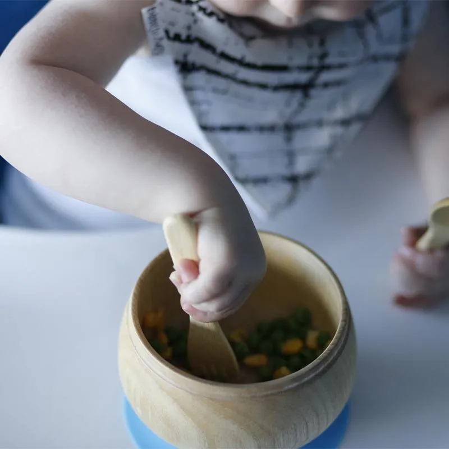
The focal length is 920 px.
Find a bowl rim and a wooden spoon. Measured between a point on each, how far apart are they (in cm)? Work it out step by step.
Bowl rim: at (238, 389), depth ≈ 43.2 cm
Wooden spoon: at (200, 333), depth ≈ 48.2 cm
Offset across the image ≈ 2.8 cm
Depth offset = 48.2 - 43.2 = 5.0 cm
Total distance = sqrt(offset across the image^2 + depth offset^2) = sqrt(2.8^2 + 5.0^2) = 5.7 cm
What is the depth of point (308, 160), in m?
0.702
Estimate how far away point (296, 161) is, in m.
0.703
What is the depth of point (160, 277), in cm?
50.6
